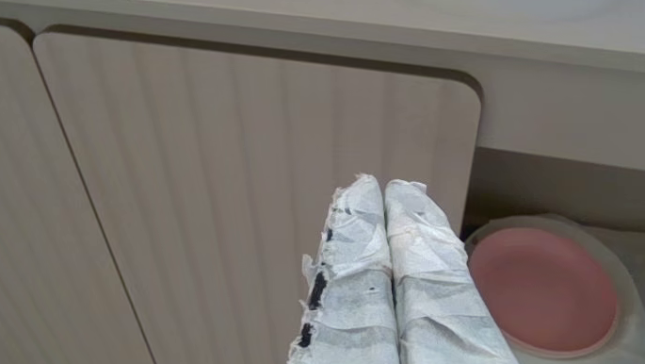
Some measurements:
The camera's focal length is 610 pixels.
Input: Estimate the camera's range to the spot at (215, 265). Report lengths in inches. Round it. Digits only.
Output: 27
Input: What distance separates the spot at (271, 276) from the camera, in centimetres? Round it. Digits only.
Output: 68
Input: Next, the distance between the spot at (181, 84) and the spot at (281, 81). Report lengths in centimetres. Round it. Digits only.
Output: 9
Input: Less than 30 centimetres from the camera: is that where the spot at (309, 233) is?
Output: No.
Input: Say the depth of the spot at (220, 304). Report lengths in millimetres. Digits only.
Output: 745
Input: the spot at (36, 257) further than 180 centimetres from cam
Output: No.
